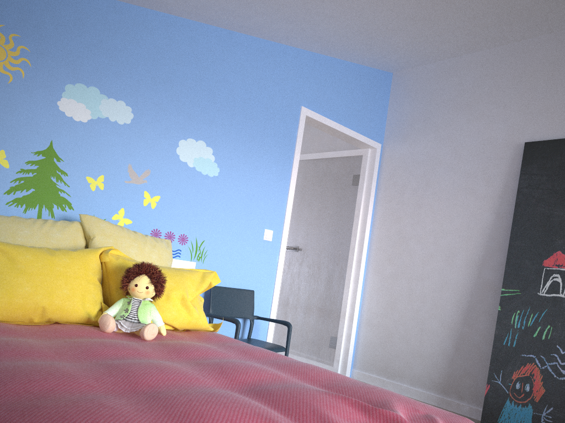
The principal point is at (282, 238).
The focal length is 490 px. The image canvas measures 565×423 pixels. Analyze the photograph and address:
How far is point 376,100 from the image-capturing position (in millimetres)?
4406

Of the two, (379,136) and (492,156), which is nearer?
(492,156)

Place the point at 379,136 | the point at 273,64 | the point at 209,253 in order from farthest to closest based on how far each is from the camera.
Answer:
the point at 379,136, the point at 273,64, the point at 209,253

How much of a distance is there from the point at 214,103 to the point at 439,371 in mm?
2581

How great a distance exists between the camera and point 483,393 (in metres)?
3.47

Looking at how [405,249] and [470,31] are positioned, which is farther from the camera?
[405,249]

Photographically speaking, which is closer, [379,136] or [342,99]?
[342,99]

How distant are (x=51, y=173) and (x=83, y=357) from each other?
142 centimetres

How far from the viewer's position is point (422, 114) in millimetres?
4235

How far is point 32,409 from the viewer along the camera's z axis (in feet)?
3.26

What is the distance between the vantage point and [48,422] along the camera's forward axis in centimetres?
94

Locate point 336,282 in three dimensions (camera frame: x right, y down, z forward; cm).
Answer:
(50, 41, 449)

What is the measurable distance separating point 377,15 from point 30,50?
2.05m

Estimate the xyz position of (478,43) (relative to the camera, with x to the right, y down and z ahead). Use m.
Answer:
(1.49, -1.49, 3.73)

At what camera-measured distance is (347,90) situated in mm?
4148

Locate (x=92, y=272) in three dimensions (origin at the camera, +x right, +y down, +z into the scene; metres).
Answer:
(-0.83, 0.15, 2.13)

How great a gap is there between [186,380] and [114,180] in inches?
69.3

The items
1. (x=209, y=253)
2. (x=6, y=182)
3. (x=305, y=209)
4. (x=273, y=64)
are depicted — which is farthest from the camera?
(x=305, y=209)

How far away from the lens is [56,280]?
1.98 meters

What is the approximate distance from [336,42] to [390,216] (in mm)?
1540

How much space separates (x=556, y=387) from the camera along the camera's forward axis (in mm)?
2969

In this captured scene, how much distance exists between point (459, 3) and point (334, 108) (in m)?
1.32

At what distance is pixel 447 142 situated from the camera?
4.02 m
